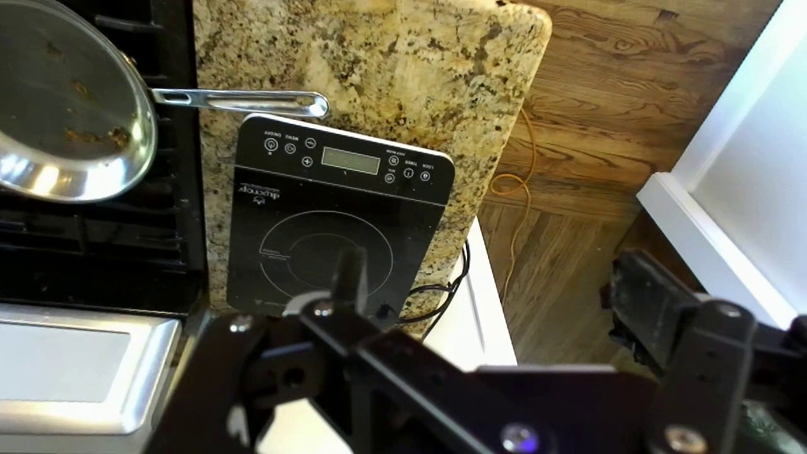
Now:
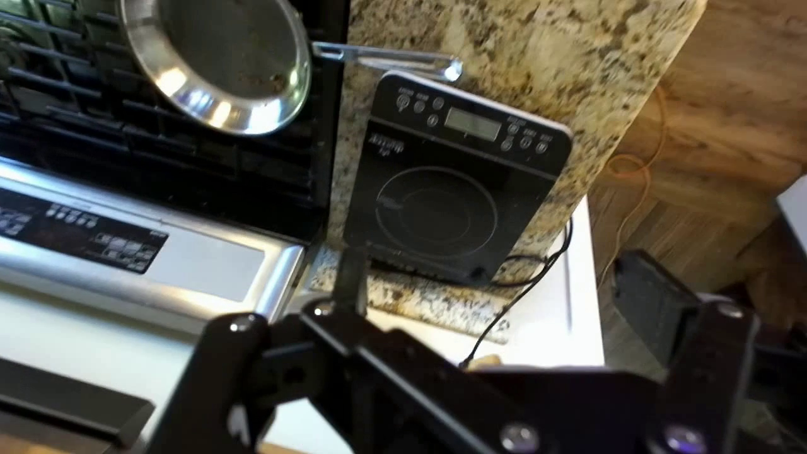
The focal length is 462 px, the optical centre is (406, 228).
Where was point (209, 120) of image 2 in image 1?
[30, 189]
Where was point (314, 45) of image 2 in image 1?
[154, 92]
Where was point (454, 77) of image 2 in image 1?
[320, 113]
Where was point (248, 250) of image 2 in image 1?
[108, 335]
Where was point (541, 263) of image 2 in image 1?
[445, 291]
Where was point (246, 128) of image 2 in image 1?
[82, 194]
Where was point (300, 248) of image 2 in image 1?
[175, 322]
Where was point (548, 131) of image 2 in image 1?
[429, 159]
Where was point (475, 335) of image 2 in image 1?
hidden
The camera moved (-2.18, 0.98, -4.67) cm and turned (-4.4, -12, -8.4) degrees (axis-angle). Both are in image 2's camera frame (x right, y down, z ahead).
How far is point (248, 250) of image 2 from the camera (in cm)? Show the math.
Same point in image 1: (108, 335)
Lens distortion: small
Corrected for the turn = (108, 335) rotated by (4.4, 12, 8.4) degrees = (224, 256)
Shift in x = 224 - 248 = -24 px
Pixels from centre = 224 - 406 = -182 px
Depth = (focal length * move right - pixels from centre * move ahead) / shift = (462 * (-2.18) - (-182) * (-4.67)) / (-24) = (-1007.16 - 849.94) / (-24) = -1857.1 / (-24) = 77.4 cm
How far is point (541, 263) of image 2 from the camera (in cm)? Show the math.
Same point in image 1: (445, 291)
Lens distortion: small
Corrected for the turn = (445, 291) rotated by (4.4, 12, 8.4) degrees = (537, 269)
Shift in y = 269 - 263 = 6 px, too small to triangulate
Estimated depth ~ 92.5 cm
